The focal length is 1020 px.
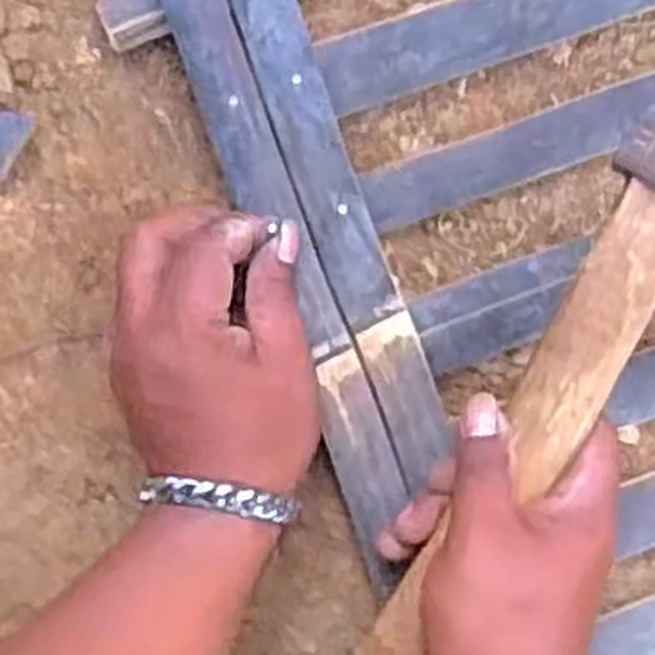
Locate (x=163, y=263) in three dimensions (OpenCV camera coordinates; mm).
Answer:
(-65, -25, 415)

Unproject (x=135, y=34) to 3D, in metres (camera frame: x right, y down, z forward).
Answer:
(-0.084, -0.129, 0.456)

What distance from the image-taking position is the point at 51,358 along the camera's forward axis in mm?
474

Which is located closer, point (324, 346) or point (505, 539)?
point (505, 539)

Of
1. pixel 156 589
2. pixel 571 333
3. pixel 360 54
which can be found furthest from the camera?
pixel 360 54

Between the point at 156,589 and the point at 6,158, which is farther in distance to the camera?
the point at 6,158

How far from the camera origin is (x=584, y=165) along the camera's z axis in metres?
0.47

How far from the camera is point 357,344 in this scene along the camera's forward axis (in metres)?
0.46

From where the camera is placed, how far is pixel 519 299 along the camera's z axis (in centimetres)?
46.7

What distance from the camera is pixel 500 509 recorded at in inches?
15.58

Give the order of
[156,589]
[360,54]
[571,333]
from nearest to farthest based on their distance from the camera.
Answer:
1. [156,589]
2. [571,333]
3. [360,54]

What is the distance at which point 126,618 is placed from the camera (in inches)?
14.24

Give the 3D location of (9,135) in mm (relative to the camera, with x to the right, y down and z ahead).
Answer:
(-140, -86, 467)

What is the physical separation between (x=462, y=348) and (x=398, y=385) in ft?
0.12

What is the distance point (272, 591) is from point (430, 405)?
4.57 inches

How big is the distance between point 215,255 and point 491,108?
0.15 m

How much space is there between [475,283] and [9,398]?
21.6 cm

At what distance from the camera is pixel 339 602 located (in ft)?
1.60

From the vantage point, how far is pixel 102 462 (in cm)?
47.9

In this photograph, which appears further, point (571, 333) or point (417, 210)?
point (417, 210)

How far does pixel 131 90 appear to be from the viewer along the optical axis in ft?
1.55

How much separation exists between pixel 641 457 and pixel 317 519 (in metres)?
0.16

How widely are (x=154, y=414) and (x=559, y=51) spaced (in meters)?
0.25
